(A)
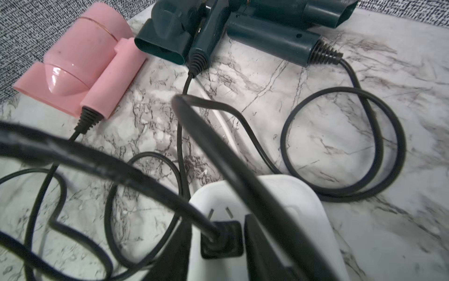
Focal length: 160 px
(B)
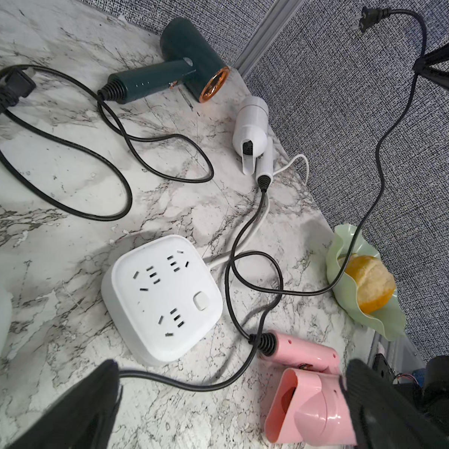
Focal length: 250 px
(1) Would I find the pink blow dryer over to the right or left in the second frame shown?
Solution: right
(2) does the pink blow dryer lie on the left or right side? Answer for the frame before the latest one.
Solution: left
